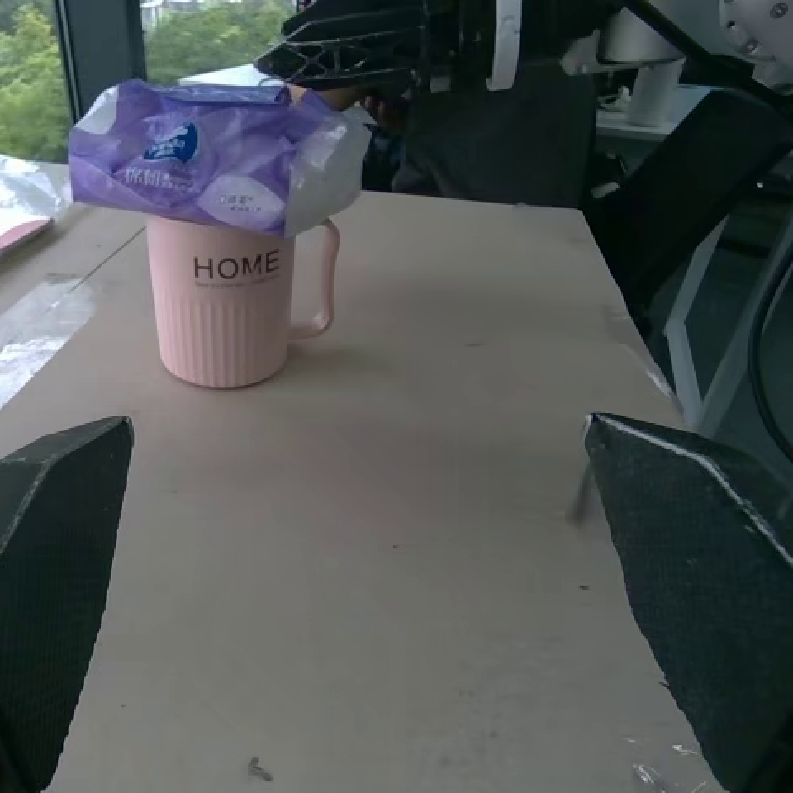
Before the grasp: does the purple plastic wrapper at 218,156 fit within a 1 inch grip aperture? nope
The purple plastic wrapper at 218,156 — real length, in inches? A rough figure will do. My estimate is 5 inches.
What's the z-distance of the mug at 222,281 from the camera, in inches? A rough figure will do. The depth is 13 inches.
